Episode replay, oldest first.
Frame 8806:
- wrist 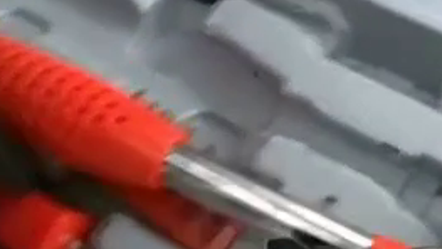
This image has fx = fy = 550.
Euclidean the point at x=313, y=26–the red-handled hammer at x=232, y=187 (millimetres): 56
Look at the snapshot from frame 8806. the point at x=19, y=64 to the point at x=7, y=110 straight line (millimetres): 12
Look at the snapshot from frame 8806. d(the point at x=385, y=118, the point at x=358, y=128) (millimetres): 7
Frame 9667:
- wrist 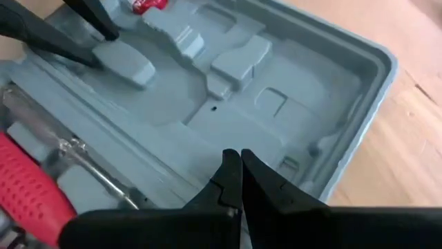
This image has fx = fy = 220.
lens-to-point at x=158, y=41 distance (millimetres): 152
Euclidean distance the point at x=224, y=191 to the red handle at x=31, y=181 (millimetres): 111
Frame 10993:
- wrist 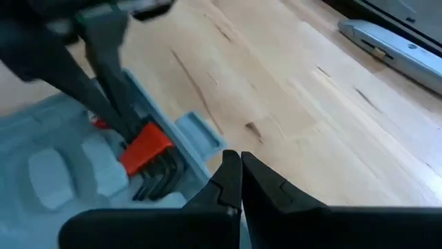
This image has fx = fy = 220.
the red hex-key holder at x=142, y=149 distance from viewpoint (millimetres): 157
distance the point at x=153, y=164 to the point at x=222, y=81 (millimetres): 110
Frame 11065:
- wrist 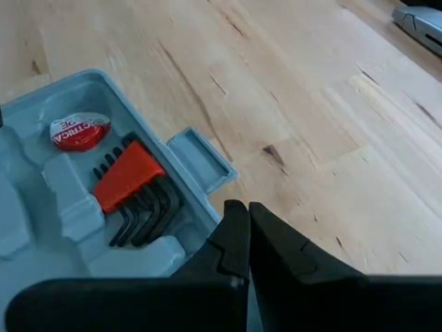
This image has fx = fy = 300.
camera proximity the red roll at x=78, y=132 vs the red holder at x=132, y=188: red holder
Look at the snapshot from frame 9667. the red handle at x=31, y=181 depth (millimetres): 115
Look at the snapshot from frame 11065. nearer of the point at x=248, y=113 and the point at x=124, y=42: point at x=248, y=113
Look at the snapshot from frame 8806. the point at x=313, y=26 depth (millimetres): 153
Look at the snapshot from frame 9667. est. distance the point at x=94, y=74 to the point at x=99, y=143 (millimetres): 57
